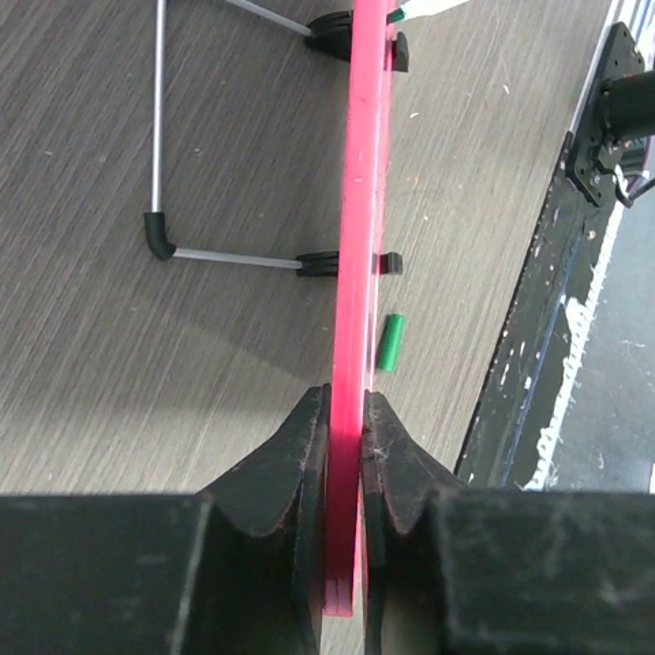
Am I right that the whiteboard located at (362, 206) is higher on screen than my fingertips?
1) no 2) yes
2
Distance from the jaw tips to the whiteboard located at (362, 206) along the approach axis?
0.013 metres.
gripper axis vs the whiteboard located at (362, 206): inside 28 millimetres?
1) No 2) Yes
1
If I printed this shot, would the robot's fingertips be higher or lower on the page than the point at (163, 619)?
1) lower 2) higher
2
